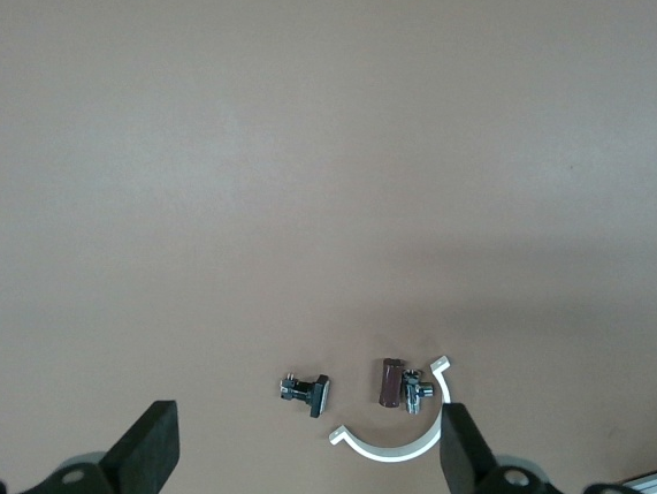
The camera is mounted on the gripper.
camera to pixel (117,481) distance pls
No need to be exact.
About 11 cm.
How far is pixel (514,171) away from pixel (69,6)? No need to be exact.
About 62 cm.
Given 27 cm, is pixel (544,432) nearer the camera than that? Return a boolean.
False
